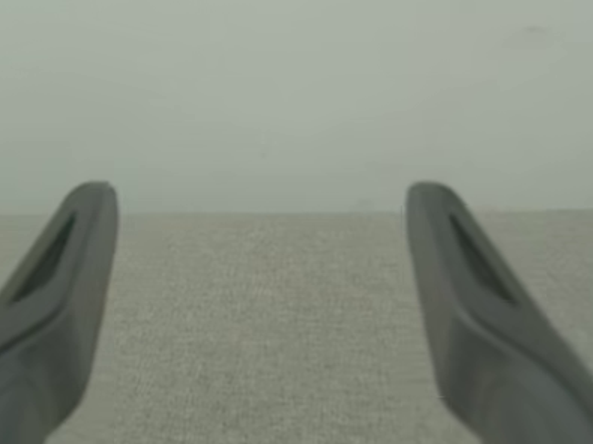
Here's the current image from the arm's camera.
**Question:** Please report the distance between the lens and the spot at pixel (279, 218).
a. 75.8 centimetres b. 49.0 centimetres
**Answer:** b

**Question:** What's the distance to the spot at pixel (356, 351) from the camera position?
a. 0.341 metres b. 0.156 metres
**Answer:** a

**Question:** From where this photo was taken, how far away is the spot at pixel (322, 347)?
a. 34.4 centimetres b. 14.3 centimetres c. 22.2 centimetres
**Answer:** a

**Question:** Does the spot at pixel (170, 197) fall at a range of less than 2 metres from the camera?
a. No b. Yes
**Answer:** b

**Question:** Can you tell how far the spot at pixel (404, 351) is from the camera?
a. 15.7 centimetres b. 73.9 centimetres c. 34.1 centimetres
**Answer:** c

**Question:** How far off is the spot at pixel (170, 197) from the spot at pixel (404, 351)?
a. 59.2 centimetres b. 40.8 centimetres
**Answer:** b

